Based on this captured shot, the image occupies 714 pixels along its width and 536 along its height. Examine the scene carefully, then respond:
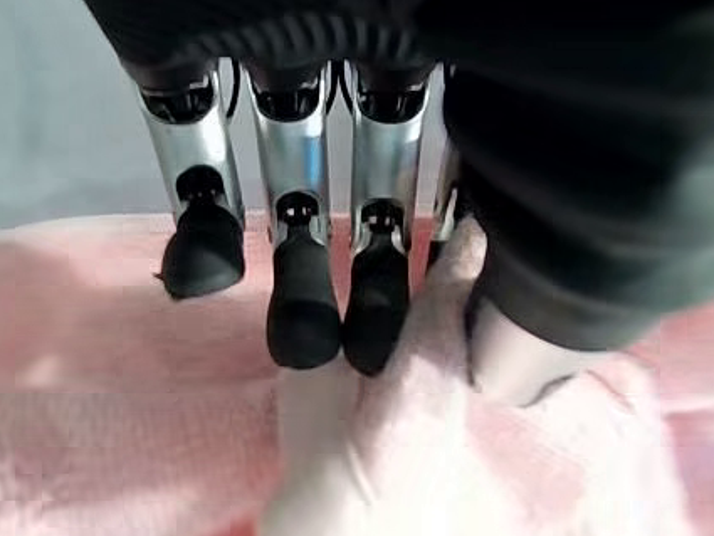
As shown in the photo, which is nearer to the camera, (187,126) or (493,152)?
(493,152)

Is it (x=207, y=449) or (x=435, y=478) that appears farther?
(x=207, y=449)

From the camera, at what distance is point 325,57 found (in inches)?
3.43

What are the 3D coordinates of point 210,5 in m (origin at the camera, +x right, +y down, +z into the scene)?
(-0.021, -0.037, 0.077)

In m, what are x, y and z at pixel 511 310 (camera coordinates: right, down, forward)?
(0.026, 0.007, 0.089)

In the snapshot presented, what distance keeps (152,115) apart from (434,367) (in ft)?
0.290

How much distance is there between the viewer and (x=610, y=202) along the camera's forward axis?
0.062 metres

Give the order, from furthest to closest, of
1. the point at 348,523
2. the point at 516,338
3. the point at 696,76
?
the point at 348,523 → the point at 516,338 → the point at 696,76

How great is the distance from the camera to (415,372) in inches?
4.62

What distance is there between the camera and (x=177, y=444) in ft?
0.523

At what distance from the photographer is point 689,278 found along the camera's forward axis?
0.066m

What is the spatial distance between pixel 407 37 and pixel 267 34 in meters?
0.021

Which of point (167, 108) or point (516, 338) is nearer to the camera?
point (516, 338)

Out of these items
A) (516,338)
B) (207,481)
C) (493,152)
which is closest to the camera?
(493,152)

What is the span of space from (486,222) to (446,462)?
66 mm

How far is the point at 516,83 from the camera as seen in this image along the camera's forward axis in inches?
2.53

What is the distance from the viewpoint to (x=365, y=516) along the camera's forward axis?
12.0 centimetres

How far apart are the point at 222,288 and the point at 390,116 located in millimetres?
59

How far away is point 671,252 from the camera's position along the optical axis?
64 millimetres

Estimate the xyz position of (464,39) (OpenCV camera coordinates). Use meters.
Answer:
(0.013, -0.027, 0.065)

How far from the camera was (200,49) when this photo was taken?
0.086 metres

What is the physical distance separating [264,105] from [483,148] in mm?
73

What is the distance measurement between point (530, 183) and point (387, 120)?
0.063 metres
